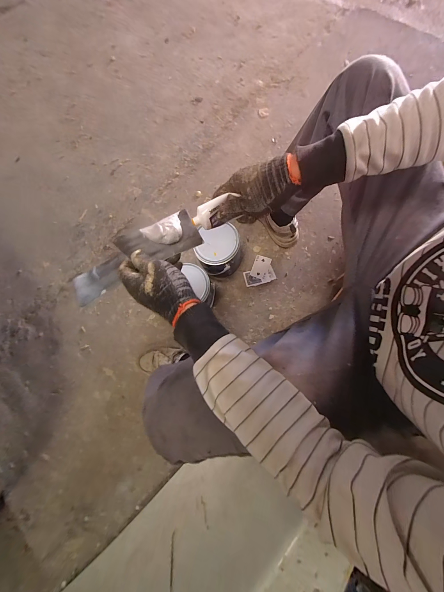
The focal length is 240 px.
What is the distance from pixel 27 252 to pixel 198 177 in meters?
0.714

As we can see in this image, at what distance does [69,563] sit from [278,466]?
2.339ft

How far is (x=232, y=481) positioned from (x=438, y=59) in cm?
166.8

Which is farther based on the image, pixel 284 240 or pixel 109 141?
pixel 109 141

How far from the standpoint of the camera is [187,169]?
0.939m

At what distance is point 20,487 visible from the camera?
2.123ft

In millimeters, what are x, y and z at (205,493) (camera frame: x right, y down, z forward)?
(-38, 409, 514)

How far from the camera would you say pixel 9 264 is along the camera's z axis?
0.845 m

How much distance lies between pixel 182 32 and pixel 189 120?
0.549m

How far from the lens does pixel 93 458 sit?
0.697 metres

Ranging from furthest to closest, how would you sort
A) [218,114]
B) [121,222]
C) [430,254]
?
1. [218,114]
2. [121,222]
3. [430,254]

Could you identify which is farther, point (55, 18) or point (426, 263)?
point (55, 18)

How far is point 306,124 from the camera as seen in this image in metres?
0.540

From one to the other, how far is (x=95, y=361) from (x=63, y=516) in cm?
39.0

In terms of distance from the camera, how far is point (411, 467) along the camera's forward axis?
0.706 feet

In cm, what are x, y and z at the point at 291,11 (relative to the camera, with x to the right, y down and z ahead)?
(33.8, -140.9, 110.2)

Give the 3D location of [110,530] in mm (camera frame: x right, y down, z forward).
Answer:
(-284, 587, 617)

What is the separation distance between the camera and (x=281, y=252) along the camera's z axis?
2.750 ft

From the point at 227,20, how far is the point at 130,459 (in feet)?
6.295

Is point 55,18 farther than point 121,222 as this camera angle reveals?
Yes

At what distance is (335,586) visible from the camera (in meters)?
0.345

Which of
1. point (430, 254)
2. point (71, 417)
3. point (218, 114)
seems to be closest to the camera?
point (430, 254)

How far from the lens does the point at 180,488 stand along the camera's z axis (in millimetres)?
603
